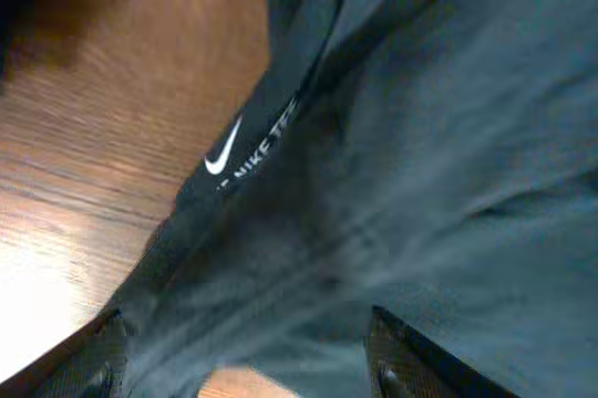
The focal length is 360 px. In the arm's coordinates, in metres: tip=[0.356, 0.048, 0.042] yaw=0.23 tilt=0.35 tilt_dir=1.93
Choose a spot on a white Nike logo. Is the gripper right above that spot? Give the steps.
White Nike logo: at (216, 166)
Where the gripper would land: (252, 266)
Error right in the picture ≈ -0.015 m
Error up in the picture ≈ 0.041 m
Picture right, in the arm's axes = (cos(yaw), sin(yaw)) = (cos(0.23), sin(0.23)) = (0.974, 0.228)
Picture up, in the arm's axes = (-sin(yaw), cos(yaw)) = (-0.228, 0.974)
Move = error right · picture right + error up · picture up = -0.015 · (0.974, 0.228) + 0.041 · (-0.228, 0.974) = (-0.024, 0.037) m
New position = tip + move = (0.356, 0.048) + (-0.024, 0.037) = (0.332, 0.085) m
Distance to move = √((-0.024)² + 0.037²) = 0.044 m
Lined up (within 0.02 m)? 0.044 ≥ 0.02, so no
